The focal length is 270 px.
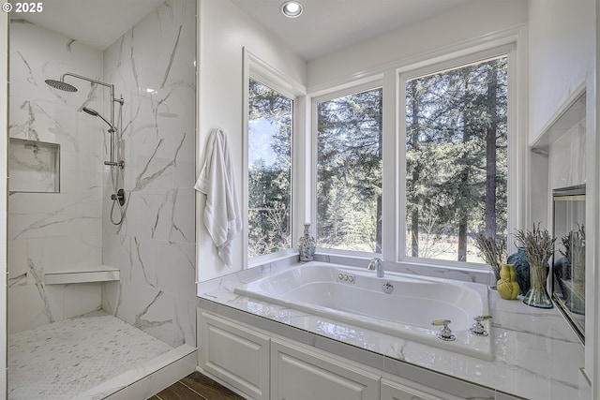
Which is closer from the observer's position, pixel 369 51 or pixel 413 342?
pixel 413 342

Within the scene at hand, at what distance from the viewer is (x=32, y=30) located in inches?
92.2

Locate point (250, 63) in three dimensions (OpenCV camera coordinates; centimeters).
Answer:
(-42, -117, 231)

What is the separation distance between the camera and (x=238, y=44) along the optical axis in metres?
2.17

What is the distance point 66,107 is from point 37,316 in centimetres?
190

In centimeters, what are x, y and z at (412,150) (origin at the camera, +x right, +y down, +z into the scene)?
(101, -45, 244)

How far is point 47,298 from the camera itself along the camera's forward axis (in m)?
2.42

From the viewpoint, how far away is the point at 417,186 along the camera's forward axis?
241 centimetres

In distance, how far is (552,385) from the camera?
0.93 metres

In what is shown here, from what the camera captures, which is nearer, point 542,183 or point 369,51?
point 542,183

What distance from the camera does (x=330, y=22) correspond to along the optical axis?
2320 mm

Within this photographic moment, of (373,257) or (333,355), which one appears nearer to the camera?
(333,355)

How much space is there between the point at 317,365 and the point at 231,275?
1022 mm

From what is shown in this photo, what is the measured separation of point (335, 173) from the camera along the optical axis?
289 centimetres

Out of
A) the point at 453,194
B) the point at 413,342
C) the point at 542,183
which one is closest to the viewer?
the point at 413,342

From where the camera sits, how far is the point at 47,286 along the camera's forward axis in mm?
2426

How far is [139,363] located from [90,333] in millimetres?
779

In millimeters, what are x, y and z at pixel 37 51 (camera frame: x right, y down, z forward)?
(-2301, -1304, 2363)

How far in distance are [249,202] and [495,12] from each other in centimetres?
239

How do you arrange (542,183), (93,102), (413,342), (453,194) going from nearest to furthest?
(413,342)
(542,183)
(453,194)
(93,102)

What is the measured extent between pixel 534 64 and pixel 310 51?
185 cm

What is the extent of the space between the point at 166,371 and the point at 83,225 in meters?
1.80

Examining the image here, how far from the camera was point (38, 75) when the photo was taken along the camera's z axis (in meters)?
2.38
